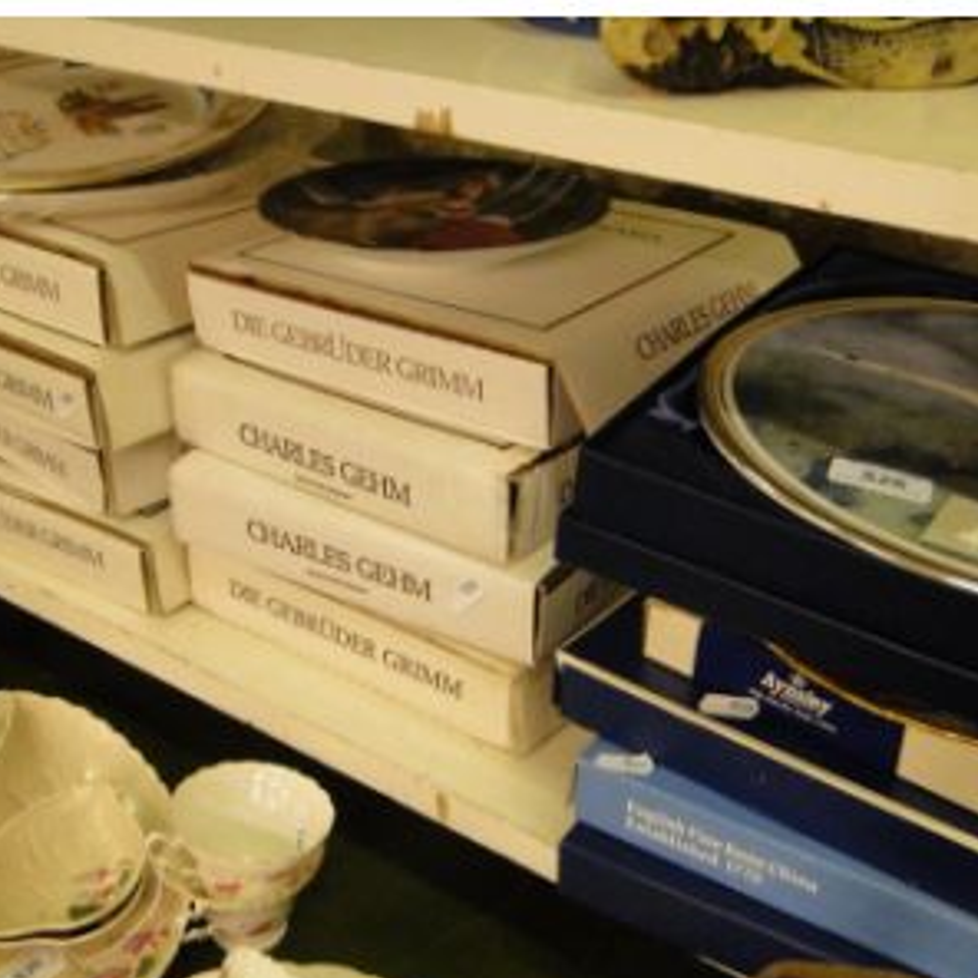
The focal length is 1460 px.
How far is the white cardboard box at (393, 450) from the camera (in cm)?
72.9
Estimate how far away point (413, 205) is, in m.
0.794
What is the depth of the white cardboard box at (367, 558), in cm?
74.9
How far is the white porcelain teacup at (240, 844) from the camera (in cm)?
80.3
